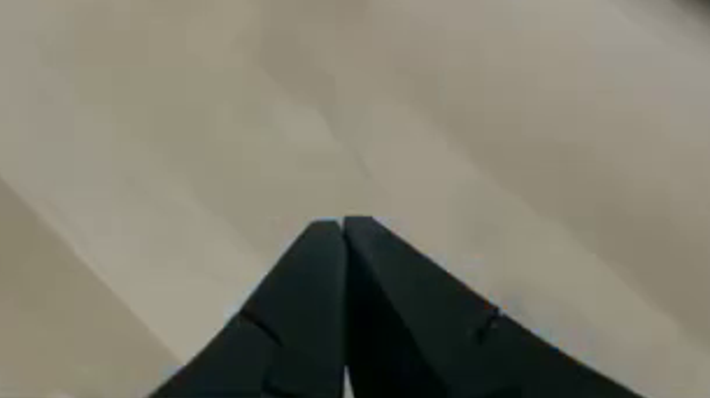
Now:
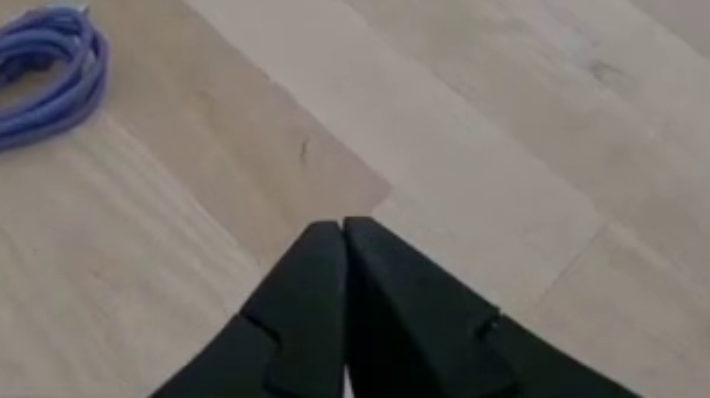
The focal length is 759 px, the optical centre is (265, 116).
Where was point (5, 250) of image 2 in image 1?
out of view
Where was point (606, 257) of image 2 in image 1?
out of view
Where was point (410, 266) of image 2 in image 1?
on the gripper
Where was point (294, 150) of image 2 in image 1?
out of view
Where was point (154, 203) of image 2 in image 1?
out of view
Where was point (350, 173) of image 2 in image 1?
out of view
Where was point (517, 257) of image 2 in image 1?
out of view
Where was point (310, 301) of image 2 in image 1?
on the gripper
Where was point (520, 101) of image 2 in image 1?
out of view
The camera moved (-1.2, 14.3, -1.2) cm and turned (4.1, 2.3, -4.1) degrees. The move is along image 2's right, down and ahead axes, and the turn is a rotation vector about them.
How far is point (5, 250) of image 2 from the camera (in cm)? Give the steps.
Same point in image 1: out of view, so can't triangulate
Depth by eye ≈ 19.9 cm
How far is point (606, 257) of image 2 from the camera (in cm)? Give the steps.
Same point in image 1: out of view, so can't triangulate
Depth by eye ≈ 22.8 cm
